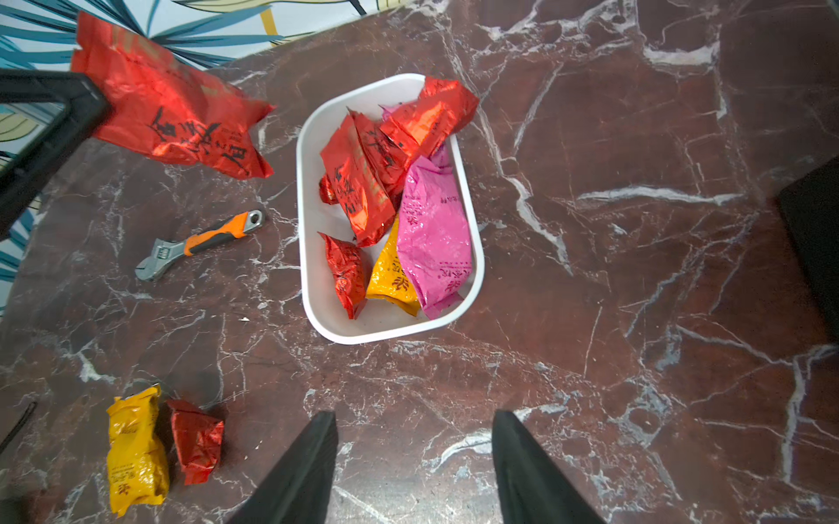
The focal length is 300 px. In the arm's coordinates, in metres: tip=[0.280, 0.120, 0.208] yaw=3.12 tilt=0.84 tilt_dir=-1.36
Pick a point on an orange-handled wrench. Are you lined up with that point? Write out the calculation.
Orange-handled wrench: at (200, 242)
Going straight down, the gripper lands at: (465, 391)
Offset right in the image ≈ -0.335 m
Offset up in the image ≈ 0.161 m
Image right, in the arm's axes = (cos(yaw), sin(yaw)) = (cos(3.12), sin(3.12)) = (-1.000, 0.022)
Image up, in the arm's axes = (-sin(yaw), cos(yaw)) = (-0.022, -1.000)
Move = offset right × image right + offset up × image up = -0.335 × (-1.000, 0.022) + 0.161 × (-0.022, -1.000) = (0.331, -0.168) m
Target = tip + move = (0.280, 0.120) + (0.331, -0.168) = (0.611, -0.048) m
Distance to move = √(0.331² + (-0.168)²) = 0.371 m
Lined up (within 0.02 m)? 0.371 ≥ 0.02, so no
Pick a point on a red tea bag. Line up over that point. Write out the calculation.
Red tea bag: at (172, 122)
Going straight down, the gripper lands at: (465, 391)
Offset right in the image ≈ -0.128 m
Offset up in the image ≈ 0.128 m
Image right, in the arm's axes = (cos(yaw), sin(yaw)) = (cos(3.12), sin(3.12)) = (-1.000, 0.022)
Image up, in the arm's axes = (-sin(yaw), cos(yaw)) = (-0.022, -1.000)
Move = offset right × image right + offset up × image up = -0.128 × (-1.000, 0.022) + 0.128 × (-0.022, -1.000) = (0.125, -0.131) m
Target = tip + move = (0.280, 0.120) + (0.125, -0.131) = (0.405, -0.011) m
Distance to move = √(0.125² + (-0.131)²) = 0.181 m
Lined up to begin with (within 0.02 m)? 0.181 ≥ 0.02, so no
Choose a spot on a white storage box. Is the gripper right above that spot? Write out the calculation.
White storage box: at (309, 272)
Going straight down, the gripper lands at: (465, 391)
Offset right in the image ≈ -0.133 m
Offset up in the image ≈ 0.096 m
Image right, in the arm's axes = (cos(yaw), sin(yaw)) = (cos(3.12), sin(3.12)) = (-1.000, 0.022)
Image up, in the arm's axes = (-sin(yaw), cos(yaw)) = (-0.022, -1.000)
Move = offset right × image right + offset up × image up = -0.133 × (-1.000, 0.022) + 0.096 × (-0.022, -1.000) = (0.131, -0.099) m
Target = tip + move = (0.280, 0.120) + (0.131, -0.099) = (0.411, 0.021) m
Distance to move = √(0.131² + (-0.099)²) = 0.164 m
Lined up (within 0.02 m)? 0.164 ≥ 0.02, so no
